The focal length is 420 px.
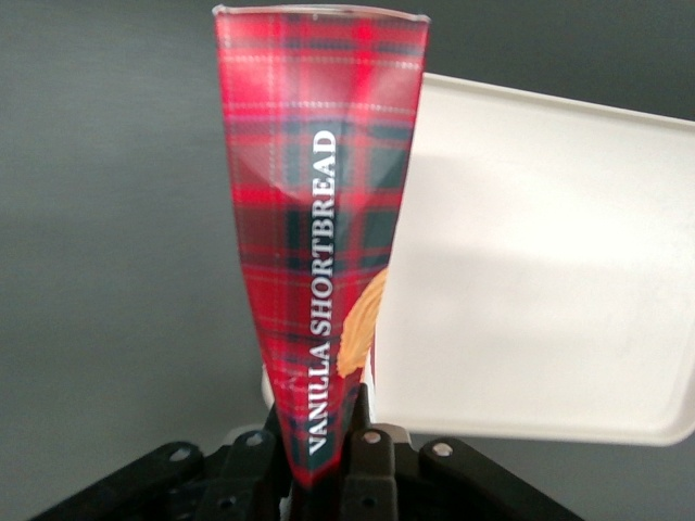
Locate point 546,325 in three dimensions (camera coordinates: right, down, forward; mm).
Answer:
(159, 48, 341)

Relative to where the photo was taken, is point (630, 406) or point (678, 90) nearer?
point (678, 90)

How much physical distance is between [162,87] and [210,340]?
17.5cm

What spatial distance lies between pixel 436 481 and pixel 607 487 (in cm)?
38.2

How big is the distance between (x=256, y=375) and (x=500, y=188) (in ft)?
0.753

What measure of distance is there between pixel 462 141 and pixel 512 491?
0.256 meters

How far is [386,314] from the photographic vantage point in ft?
1.053

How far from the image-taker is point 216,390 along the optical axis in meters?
0.316

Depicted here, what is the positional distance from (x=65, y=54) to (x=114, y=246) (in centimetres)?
12.2

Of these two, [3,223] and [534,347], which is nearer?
[3,223]

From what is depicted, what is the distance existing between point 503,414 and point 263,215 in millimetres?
330

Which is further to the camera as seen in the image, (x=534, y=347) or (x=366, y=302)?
(x=534, y=347)

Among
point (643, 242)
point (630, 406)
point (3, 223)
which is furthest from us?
point (630, 406)

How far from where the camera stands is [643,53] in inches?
11.97

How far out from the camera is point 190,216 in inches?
11.38

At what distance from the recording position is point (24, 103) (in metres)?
0.263

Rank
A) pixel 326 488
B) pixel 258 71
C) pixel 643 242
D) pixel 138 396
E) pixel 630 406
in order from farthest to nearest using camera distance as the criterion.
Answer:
pixel 630 406
pixel 643 242
pixel 138 396
pixel 326 488
pixel 258 71

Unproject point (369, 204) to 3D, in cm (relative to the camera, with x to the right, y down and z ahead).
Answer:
(0.4, -1.3, 9.0)

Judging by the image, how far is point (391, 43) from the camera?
0.080 m

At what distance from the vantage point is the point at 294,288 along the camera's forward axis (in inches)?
3.67

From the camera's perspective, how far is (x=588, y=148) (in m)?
0.314

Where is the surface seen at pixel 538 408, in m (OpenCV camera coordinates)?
(0.159, 0.121, 0.356)

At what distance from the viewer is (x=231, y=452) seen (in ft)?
0.364
